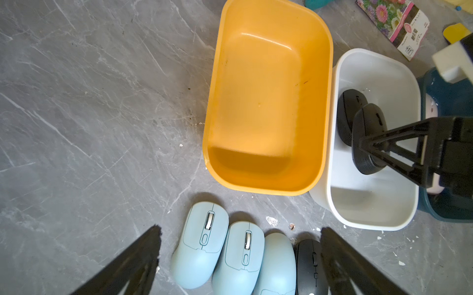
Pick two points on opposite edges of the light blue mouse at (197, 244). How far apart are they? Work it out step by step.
Actual span ~ 5.4 cm
Opposite edges: (180, 238), (220, 253)
Span in the image = sqrt((220 - 180)**2 + (253 - 238)**2) = 43 px
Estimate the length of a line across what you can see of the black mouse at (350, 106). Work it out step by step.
Actual span ~ 8.5 cm
Opposite edges: (339, 136), (357, 90)
Span in the image = sqrt((357 - 339)**2 + (136 - 90)**2) = 49 px
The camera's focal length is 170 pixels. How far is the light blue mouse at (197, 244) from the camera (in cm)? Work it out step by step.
Distance = focal length * actual span / span in the image = 170 * 5.4 / 43 = 21.3 cm
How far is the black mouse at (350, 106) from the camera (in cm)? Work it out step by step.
Distance = focal length * actual span / span in the image = 170 * 8.5 / 49 = 29.5 cm
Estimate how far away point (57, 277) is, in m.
0.202
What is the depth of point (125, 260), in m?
0.068
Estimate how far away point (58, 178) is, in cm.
20.9
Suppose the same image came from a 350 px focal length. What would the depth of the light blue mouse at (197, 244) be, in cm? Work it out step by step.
Distance = focal length * actual span / span in the image = 350 * 5.4 / 43 = 44.0 cm
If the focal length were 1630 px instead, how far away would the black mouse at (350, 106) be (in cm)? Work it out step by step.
Distance = focal length * actual span / span in the image = 1630 * 8.5 / 49 = 282.8 cm
